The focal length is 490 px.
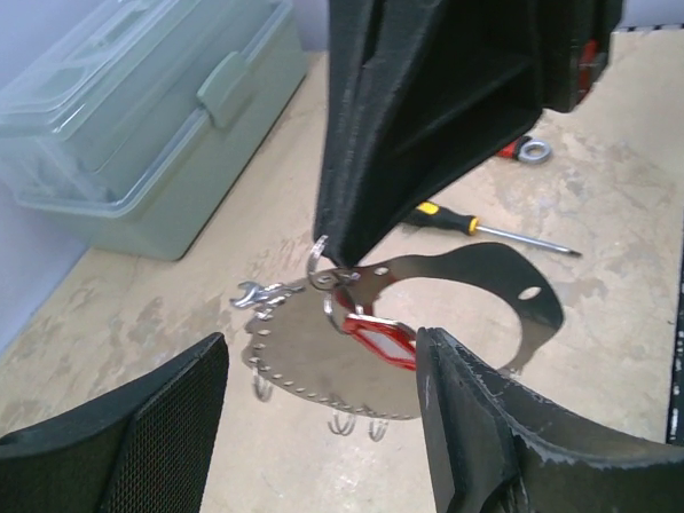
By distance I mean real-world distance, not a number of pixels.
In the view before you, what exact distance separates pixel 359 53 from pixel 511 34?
0.043 metres

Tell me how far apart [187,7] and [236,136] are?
0.526 feet

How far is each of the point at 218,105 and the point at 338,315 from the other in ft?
1.647

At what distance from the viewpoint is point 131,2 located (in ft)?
2.057

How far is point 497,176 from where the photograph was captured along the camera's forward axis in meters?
0.528

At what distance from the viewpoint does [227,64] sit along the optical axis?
1.987 feet

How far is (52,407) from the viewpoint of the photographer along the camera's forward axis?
0.539 meters

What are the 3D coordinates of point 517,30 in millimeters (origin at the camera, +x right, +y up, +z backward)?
(47, 61, -130)

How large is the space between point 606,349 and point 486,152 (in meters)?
0.300

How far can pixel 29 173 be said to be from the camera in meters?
0.545

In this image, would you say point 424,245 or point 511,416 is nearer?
point 511,416

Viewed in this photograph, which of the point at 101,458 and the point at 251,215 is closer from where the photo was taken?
the point at 101,458

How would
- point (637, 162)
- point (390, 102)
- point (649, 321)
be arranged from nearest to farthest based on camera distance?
1. point (390, 102)
2. point (649, 321)
3. point (637, 162)

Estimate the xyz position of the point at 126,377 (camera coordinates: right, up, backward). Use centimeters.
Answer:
(-23.0, -12.9, -53.0)

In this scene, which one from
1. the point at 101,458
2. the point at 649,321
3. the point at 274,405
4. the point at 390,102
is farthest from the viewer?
the point at 274,405

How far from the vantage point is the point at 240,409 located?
0.458m

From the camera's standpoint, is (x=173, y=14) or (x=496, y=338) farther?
(x=173, y=14)

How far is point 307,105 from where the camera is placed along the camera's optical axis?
74.0 centimetres

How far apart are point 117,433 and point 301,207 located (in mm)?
534

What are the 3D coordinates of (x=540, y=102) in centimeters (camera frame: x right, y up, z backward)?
(6.1, 4.7, -14.9)

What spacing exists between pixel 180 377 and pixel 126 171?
489 millimetres

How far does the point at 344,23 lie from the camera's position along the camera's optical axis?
0.414ft

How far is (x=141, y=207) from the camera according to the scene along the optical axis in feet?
1.762
